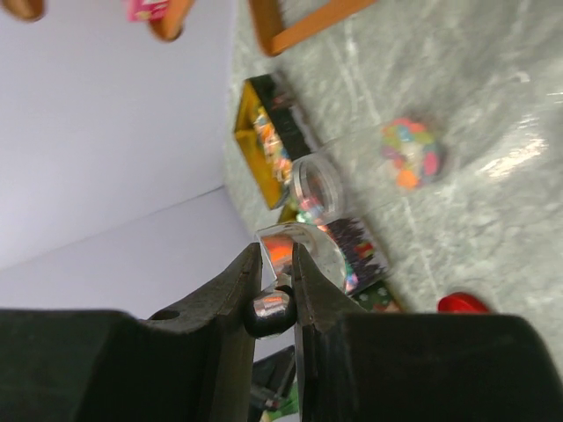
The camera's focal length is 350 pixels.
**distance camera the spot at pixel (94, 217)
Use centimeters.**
Approximately 92.5 centimeters.

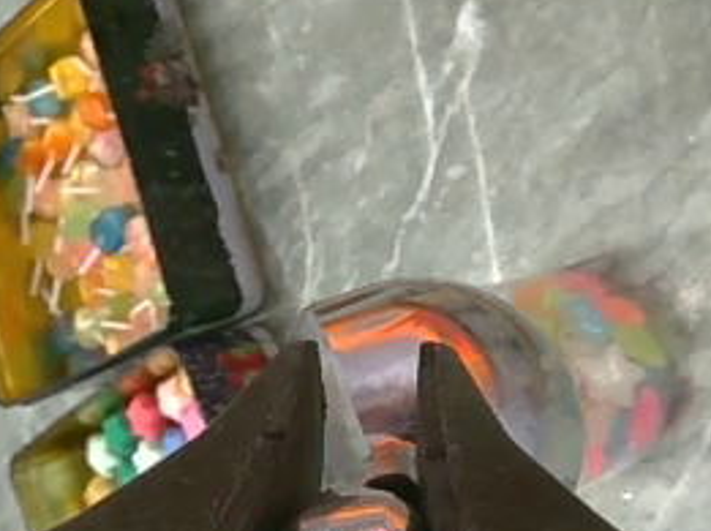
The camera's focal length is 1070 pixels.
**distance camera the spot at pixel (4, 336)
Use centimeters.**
Approximately 58.0 centimeters.

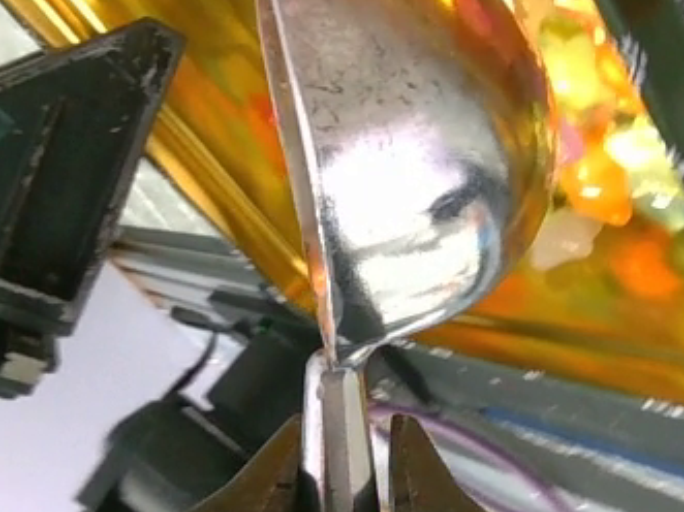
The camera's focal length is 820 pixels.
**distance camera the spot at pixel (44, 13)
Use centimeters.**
Approximately 22.1 centimeters.

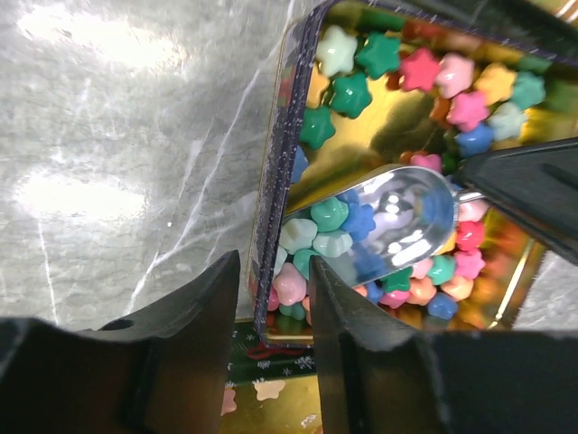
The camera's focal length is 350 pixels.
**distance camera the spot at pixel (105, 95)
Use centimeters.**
Approximately 17.5 centimeters.

